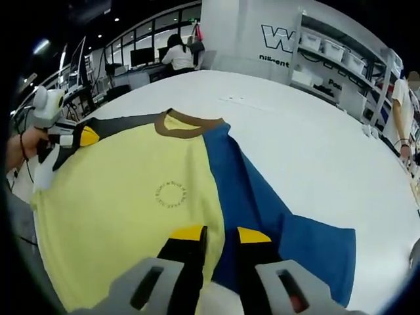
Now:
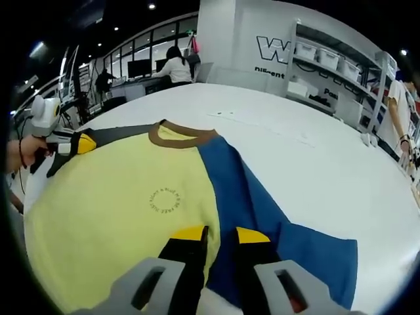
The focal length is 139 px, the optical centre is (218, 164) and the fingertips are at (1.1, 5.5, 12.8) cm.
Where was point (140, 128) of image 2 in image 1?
[146, 117]
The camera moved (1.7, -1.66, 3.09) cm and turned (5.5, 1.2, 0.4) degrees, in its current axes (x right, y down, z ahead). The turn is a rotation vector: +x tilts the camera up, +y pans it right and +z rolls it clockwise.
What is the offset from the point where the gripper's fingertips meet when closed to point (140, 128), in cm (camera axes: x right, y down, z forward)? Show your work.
In image 1: (146, 117)
Lens distortion: too large to triangulate
Estimated depth ≈ 26.8 cm
Right of the camera ≈ -17.3 cm
Down from the camera ≈ -8.0 cm
From the fingertips = (right, down, depth) − fingertips = (-17.3, -8.0, 26.8) − (1.1, 5.5, 12.8) = (-18.4, -13.5, 14.0) cm
Is that point where the fingertips would close? no
